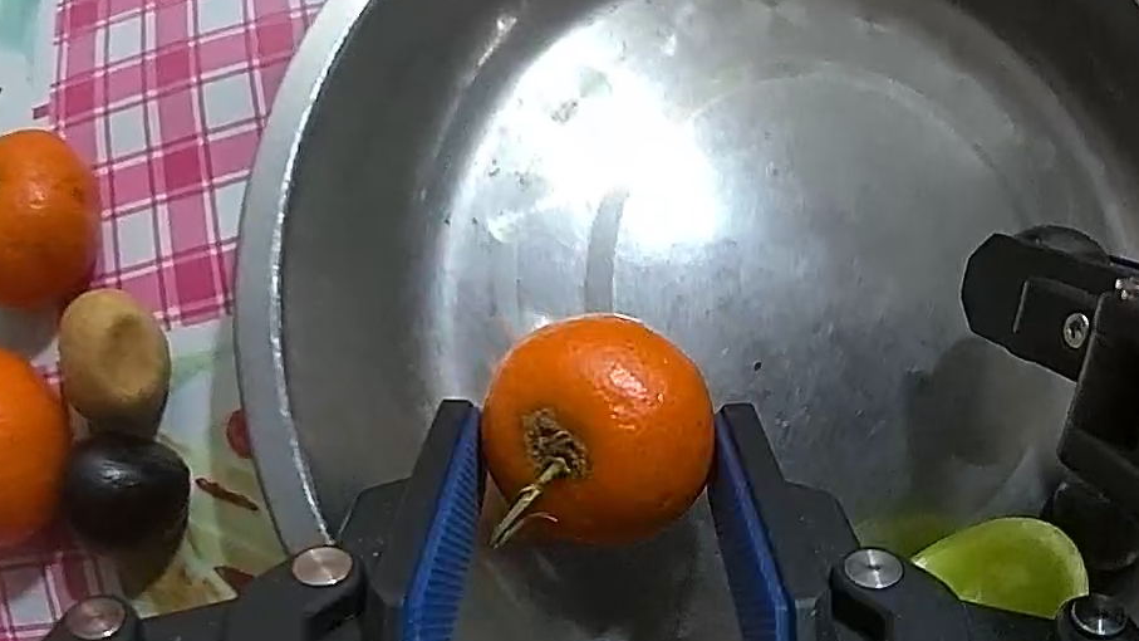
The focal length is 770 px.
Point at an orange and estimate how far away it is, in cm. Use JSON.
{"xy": [598, 419], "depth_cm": 10.3}
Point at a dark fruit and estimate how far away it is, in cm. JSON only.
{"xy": [123, 498], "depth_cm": 11.2}
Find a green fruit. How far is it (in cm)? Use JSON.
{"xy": [1024, 566], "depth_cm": 11.4}
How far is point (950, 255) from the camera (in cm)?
16.8
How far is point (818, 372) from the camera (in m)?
0.155
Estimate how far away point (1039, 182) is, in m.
0.177
